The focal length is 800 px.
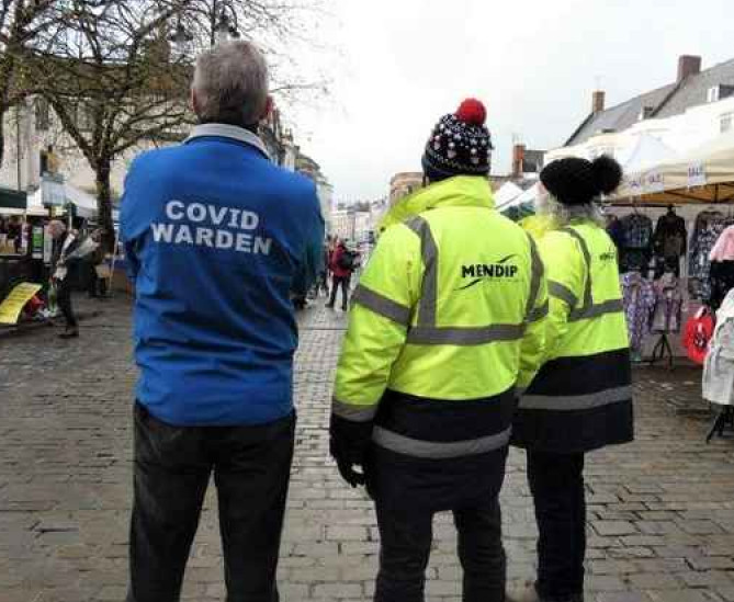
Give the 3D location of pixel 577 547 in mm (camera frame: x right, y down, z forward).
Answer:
(867, 1018, 3284)

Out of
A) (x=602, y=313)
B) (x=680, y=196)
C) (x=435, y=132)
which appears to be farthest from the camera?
(x=680, y=196)

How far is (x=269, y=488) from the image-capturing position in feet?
7.22

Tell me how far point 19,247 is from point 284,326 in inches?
908

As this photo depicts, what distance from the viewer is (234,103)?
7.25 ft

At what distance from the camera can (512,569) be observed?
381cm

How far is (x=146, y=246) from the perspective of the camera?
2.12 m

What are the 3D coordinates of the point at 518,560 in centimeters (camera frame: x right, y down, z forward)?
(75, 128, 392)

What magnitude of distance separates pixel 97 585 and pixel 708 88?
1659 inches

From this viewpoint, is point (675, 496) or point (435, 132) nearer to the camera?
point (435, 132)

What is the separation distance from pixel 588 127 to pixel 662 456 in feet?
159

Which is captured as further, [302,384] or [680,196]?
[680,196]

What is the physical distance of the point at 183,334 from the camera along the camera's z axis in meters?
2.12

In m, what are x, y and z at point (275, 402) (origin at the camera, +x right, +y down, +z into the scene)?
(-0.25, 0.28, 2.19)

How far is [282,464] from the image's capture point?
2.23 meters

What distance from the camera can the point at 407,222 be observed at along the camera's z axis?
7.89 feet

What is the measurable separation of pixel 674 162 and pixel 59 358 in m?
8.08

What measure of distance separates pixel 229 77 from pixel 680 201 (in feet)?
36.2

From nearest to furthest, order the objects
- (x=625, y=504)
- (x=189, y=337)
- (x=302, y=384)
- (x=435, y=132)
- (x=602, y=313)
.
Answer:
(x=189, y=337), (x=435, y=132), (x=602, y=313), (x=625, y=504), (x=302, y=384)

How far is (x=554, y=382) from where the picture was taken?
3189mm

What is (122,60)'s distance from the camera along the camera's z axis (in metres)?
15.6

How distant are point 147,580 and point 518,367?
136cm
